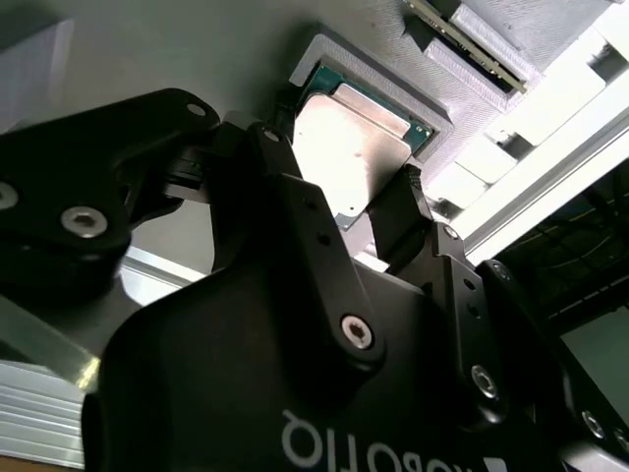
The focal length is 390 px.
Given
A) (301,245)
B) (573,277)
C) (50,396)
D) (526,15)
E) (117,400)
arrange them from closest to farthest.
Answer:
(117,400)
(301,245)
(526,15)
(50,396)
(573,277)

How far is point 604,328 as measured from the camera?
1.048 meters

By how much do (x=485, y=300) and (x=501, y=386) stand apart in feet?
0.087

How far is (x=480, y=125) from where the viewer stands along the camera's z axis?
0.147 metres

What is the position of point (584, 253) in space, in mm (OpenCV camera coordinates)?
(923, 63, 1308)

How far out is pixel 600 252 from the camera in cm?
130.3

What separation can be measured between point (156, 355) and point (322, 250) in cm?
3.8

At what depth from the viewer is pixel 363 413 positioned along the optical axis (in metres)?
0.066

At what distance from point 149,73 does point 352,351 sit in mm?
120

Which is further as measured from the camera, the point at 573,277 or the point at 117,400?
the point at 573,277

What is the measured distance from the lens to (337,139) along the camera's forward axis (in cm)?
14.4

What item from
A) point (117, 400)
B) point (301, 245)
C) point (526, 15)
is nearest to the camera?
point (117, 400)

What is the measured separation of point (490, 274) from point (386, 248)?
0.044m

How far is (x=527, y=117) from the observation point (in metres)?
0.153

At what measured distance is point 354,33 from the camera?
0.408 feet

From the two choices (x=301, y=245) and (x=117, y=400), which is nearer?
(x=117, y=400)

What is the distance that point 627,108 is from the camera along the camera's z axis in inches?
5.86

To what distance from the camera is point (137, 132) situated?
0.287ft

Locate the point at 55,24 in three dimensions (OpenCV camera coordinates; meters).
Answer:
(-0.081, -0.067, 0.122)

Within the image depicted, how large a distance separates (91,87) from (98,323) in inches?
4.30

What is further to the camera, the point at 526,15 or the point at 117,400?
the point at 526,15

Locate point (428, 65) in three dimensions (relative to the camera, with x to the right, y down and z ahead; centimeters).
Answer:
(3.9, -5.7, 13.0)
